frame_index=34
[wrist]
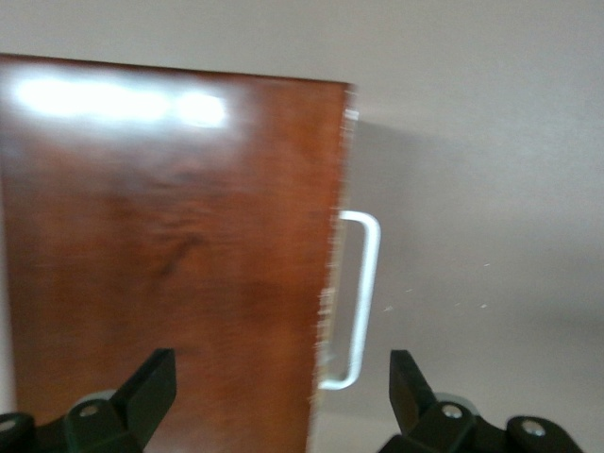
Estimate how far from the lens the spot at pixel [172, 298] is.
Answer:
27.4cm.
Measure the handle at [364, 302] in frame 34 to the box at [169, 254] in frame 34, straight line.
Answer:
28.8cm.
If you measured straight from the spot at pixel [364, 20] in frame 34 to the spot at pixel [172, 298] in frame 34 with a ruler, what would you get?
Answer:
36.7cm.
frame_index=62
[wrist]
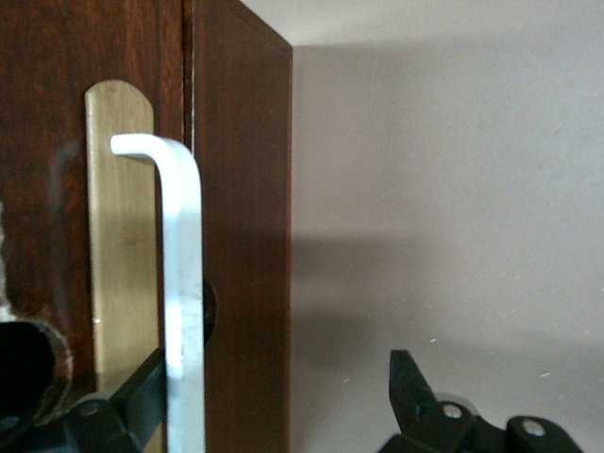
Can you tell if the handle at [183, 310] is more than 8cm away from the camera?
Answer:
Yes.
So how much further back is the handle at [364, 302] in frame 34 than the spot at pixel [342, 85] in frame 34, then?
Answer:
24.8cm.
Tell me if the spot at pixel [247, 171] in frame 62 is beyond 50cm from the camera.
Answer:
No.
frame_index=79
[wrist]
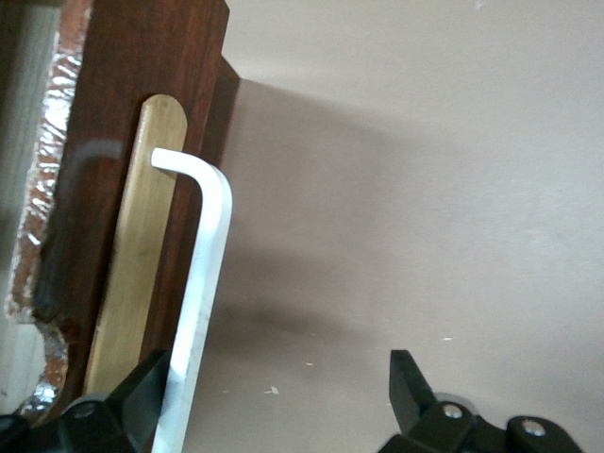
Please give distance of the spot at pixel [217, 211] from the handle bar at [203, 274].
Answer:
2.3cm.
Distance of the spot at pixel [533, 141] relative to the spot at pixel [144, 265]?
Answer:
25.2cm.
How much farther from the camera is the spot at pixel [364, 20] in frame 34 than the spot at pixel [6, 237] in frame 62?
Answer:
30.9cm.
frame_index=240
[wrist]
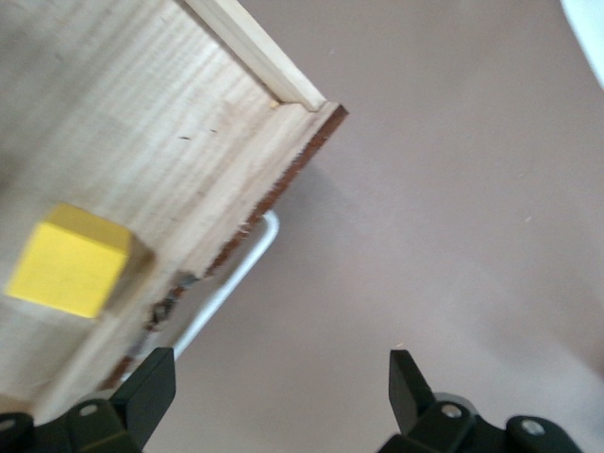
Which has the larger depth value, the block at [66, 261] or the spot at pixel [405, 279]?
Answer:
The spot at pixel [405, 279].
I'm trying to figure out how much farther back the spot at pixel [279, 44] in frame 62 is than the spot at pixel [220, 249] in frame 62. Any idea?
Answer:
5.4cm.
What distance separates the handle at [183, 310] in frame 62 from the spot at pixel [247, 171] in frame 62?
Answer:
11.6cm.
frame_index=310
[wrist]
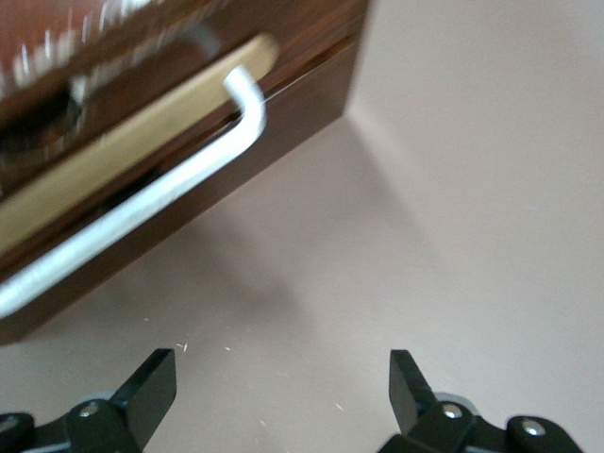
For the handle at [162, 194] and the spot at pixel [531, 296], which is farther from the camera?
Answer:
The spot at pixel [531, 296].
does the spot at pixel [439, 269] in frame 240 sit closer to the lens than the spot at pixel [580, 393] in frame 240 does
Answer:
Yes.
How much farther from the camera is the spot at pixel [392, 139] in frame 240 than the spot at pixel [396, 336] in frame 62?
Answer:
19.2cm.
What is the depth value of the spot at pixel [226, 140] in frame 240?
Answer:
26.8cm.
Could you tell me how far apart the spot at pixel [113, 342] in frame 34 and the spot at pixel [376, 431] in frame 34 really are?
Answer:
39.3cm.
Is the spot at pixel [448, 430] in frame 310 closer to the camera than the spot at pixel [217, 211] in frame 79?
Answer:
Yes.
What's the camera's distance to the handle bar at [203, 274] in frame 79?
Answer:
13.1cm.
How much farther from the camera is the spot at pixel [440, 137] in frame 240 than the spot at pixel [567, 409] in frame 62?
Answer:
25.5cm.
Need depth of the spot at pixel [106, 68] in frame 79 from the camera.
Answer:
12.4cm.
